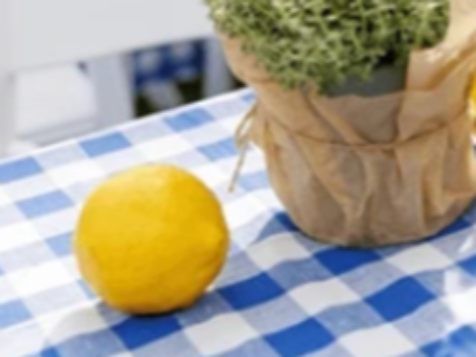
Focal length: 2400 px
- I'd like to know the width of the yellow lemon at (151,239). Give it in inches.
- 2.9 in.
- Please report the distance between the lens and the yellow lemon at (151,239). Give it in inches.
- 46.3 in.
